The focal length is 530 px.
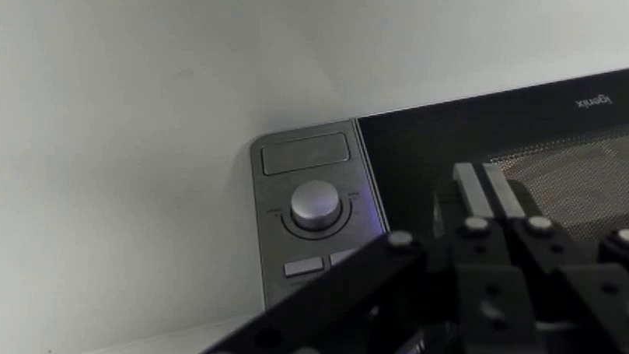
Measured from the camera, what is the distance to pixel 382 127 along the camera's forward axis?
14.96 inches

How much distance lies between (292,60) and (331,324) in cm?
27.5

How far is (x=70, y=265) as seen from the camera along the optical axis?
1.606ft

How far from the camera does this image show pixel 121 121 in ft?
1.219

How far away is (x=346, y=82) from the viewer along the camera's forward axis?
37.3 centimetres

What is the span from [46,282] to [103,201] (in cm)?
12.4

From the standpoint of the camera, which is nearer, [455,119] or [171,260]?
[455,119]

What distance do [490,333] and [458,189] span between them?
73mm

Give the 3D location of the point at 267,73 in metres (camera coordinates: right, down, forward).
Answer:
(-0.031, -0.069, 0.357)

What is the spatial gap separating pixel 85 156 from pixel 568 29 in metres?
0.356

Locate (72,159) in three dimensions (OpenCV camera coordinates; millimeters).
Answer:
(-167, -13, 392)

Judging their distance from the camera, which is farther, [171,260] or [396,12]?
[171,260]

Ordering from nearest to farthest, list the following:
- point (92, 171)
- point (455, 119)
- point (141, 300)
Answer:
point (455, 119), point (92, 171), point (141, 300)

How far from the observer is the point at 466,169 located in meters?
0.159

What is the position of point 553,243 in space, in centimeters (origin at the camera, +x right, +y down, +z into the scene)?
(5.5, 1.5, 11.8)

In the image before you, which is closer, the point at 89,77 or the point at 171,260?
the point at 89,77

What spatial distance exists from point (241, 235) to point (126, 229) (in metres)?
0.095

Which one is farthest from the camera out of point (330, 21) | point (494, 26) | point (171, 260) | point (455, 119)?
point (171, 260)

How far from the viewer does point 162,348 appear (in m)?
0.615

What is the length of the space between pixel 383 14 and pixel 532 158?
140mm

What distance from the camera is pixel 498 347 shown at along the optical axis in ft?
0.266

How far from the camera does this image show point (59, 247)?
0.466 m

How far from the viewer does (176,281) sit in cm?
53.6
